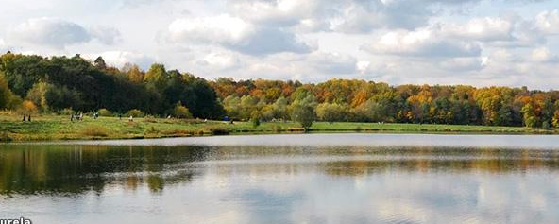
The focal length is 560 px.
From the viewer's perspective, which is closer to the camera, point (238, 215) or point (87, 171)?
point (238, 215)

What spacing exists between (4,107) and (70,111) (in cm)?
916

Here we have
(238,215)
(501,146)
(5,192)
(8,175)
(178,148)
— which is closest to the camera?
(238,215)

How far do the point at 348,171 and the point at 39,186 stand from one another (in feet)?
52.9

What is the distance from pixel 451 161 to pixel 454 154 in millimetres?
6923

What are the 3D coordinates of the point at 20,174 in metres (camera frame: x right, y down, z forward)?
(-12.71, 3.06, 27.46)

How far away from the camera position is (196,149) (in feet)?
154

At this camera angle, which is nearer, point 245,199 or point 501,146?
point 245,199

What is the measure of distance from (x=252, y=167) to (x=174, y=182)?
25.4 feet

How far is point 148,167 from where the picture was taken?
31866 mm

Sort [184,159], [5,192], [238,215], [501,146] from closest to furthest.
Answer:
1. [238,215]
2. [5,192]
3. [184,159]
4. [501,146]

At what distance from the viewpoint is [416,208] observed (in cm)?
1984

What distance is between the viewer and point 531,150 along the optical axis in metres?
51.5

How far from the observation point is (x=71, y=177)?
88.7 feet

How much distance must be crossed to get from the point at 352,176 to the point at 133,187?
11348 mm

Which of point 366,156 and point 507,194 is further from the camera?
point 366,156

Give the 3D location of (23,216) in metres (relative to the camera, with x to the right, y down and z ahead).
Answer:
(-8.03, 3.29, 17.56)

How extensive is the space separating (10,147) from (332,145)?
29970 millimetres

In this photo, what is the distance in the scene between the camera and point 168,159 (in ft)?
124

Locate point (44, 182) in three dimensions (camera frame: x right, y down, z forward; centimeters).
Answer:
(-1042, 315, 2486)

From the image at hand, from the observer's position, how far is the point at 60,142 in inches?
2098

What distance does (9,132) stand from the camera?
55023mm

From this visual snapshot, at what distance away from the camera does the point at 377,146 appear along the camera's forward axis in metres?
54.8
